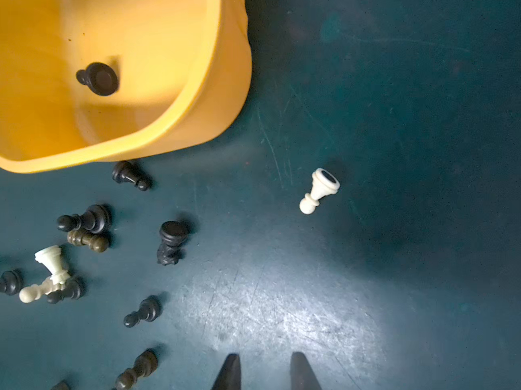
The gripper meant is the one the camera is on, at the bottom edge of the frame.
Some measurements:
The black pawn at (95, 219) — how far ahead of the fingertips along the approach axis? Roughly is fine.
Approximately 12cm.
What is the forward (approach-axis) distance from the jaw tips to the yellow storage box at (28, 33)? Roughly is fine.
Approx. 15cm.
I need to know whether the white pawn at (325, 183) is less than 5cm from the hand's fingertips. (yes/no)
no
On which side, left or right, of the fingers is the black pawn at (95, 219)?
Easy: left.
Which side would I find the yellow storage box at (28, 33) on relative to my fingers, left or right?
Left, I think.
